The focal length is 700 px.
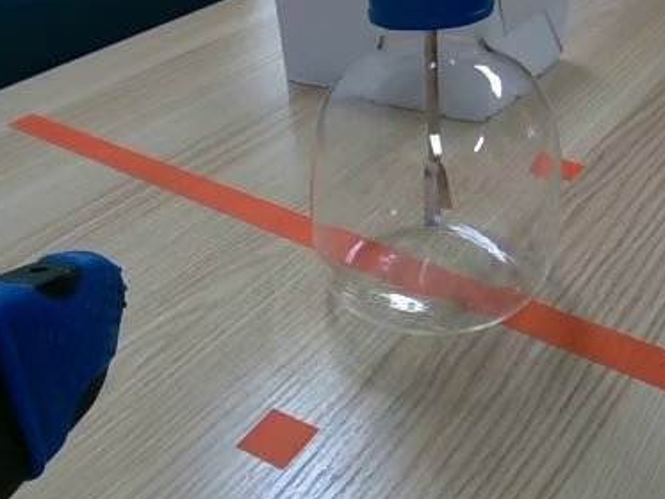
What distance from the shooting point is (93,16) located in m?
0.58

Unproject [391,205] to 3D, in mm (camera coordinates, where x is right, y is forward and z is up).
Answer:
(19, 230, 14)

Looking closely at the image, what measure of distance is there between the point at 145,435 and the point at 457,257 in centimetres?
12.2

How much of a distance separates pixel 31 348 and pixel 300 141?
1.087ft

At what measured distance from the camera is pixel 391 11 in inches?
8.60

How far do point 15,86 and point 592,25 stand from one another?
429mm

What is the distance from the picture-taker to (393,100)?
22.7 cm

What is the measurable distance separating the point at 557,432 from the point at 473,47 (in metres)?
0.13

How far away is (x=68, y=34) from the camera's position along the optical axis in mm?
567

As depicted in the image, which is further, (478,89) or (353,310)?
(353,310)

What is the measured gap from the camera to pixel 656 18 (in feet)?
1.76

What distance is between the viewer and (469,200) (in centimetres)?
22.7

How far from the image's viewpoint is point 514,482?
0.21 metres

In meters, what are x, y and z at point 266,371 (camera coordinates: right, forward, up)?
(-0.024, 0.256, -0.045)

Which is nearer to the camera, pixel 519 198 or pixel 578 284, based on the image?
pixel 519 198

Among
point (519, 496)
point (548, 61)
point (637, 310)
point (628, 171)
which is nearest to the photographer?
point (519, 496)

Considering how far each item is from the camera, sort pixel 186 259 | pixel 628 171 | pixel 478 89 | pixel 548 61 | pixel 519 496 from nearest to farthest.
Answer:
pixel 519 496 < pixel 478 89 < pixel 186 259 < pixel 628 171 < pixel 548 61

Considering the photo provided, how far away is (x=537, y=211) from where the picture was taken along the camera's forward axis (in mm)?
239

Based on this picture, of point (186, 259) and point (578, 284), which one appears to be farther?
point (186, 259)

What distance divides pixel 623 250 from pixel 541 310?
0.186 feet

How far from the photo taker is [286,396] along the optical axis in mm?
244

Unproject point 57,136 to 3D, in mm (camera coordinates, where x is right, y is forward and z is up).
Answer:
(-171, 442, 70)

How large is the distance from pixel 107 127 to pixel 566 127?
0.28m
